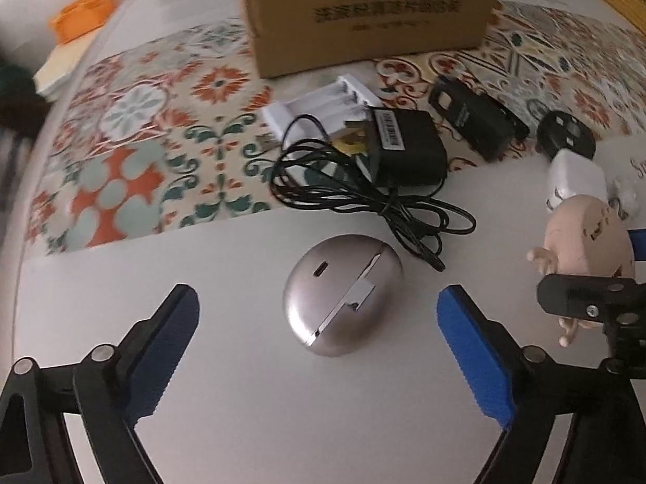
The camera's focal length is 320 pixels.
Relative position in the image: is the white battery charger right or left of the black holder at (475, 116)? left
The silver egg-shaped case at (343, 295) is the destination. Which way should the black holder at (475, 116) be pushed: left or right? left
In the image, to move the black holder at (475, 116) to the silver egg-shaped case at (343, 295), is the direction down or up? down
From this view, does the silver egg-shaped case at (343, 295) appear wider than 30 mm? yes
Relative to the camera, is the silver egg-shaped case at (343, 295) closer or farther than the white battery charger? closer
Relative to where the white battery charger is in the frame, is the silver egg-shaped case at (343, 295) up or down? down
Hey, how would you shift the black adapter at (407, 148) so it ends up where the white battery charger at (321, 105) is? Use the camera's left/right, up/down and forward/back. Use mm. 47 to the left, 41 up, 56 forward
